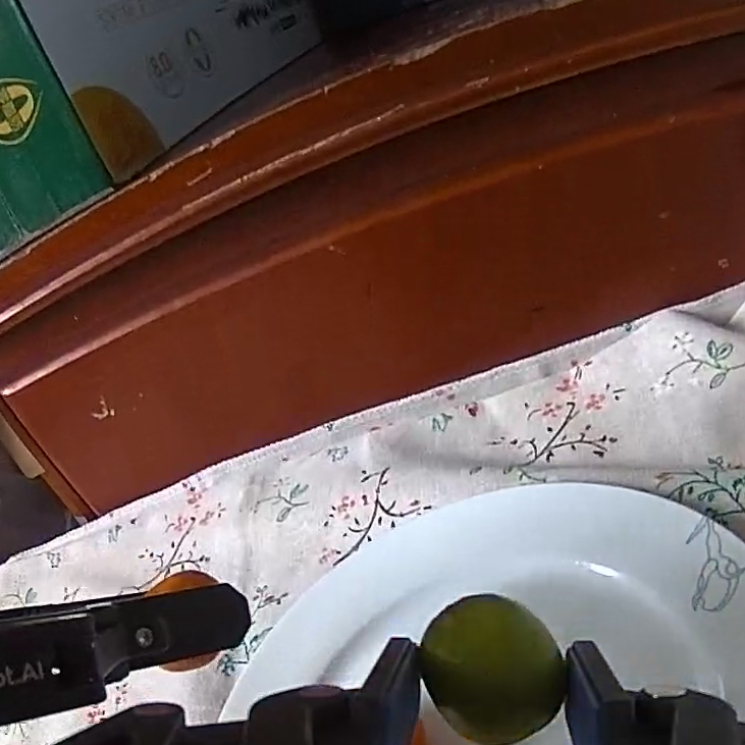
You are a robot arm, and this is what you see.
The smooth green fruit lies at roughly 13.3 cm from the camera.
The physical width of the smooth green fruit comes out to 2.5 cm.
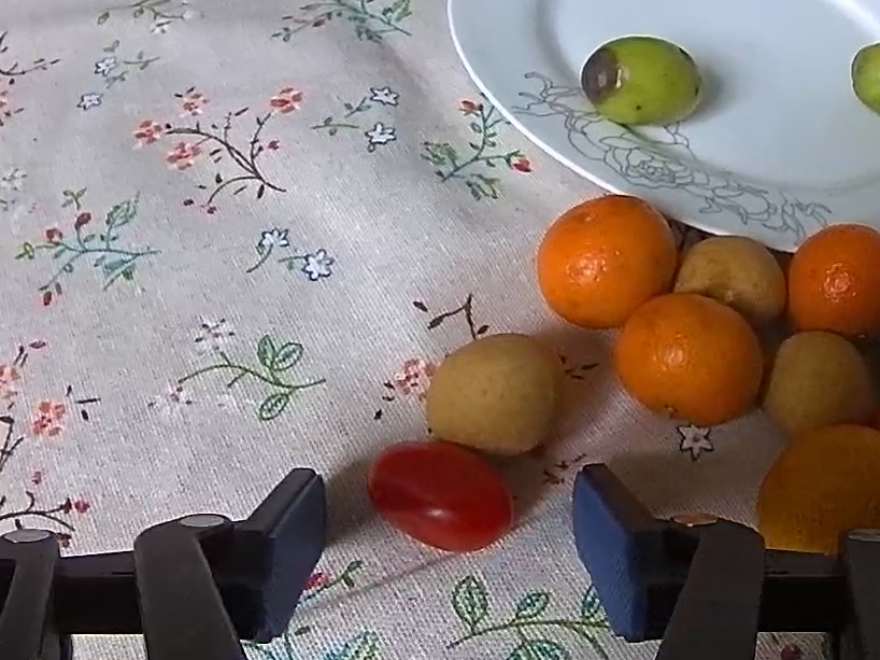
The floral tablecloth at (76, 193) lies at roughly 22.4 cm from the camera.
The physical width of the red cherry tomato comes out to 2.9 cm.
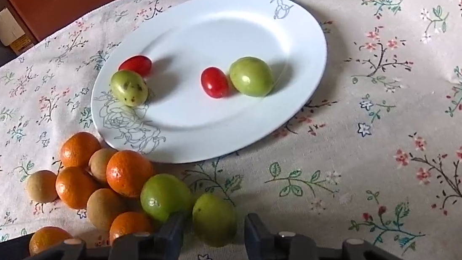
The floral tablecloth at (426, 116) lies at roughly 17.6 cm from the camera.
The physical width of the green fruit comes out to 2.4 cm.
